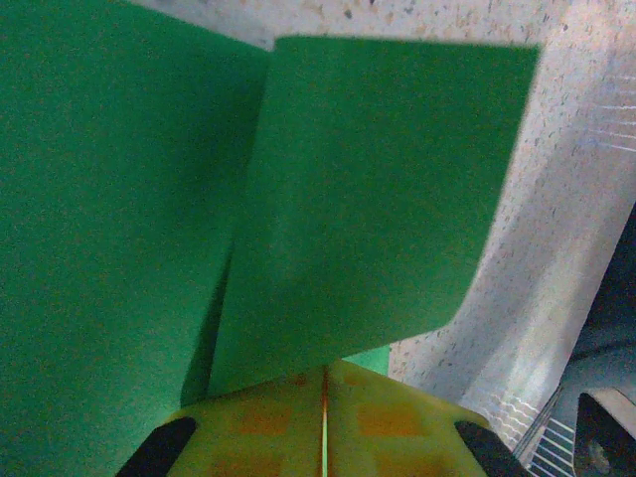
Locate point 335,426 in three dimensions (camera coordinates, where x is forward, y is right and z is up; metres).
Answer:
(0.062, 0.003, -0.031)

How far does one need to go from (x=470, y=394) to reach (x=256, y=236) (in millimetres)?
193

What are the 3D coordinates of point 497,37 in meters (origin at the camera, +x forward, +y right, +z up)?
(0.102, 0.048, 0.053)

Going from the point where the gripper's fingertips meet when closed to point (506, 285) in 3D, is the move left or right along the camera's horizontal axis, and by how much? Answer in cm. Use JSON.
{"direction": "right", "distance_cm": 9.1}

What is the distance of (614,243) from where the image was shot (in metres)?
0.477

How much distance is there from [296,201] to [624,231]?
25.52 inches

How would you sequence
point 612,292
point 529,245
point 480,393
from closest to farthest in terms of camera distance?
point 529,245
point 480,393
point 612,292

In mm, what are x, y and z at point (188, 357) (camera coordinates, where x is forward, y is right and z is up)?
(64, -22, -20)

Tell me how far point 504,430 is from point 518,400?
0.098 ft

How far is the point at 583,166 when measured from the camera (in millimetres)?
221

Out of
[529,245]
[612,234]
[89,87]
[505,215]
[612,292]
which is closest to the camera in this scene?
[89,87]

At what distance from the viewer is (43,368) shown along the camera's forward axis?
4.8cm

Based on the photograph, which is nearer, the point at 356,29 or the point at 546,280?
the point at 356,29

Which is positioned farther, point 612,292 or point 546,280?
point 612,292

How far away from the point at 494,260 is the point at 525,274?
0.060 metres

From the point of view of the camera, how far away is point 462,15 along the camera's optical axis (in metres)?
0.087

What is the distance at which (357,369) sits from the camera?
0.083 metres

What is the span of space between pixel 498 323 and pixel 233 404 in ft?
0.567

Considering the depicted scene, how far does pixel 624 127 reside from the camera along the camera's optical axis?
0.270 m

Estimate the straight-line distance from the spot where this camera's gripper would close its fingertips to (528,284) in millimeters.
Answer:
174

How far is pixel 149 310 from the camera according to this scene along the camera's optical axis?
0.056m

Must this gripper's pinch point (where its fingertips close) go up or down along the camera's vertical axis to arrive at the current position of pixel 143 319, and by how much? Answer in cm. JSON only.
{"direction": "up", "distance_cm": 2.2}

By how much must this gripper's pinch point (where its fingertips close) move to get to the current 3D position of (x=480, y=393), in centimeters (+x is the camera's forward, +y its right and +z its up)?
(13.2, 9.4, -5.7)

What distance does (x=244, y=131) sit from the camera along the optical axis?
0.186 feet

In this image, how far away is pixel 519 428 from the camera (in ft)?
1.359

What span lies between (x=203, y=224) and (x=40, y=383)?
0.094 feet

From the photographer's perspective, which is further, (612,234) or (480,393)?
(612,234)
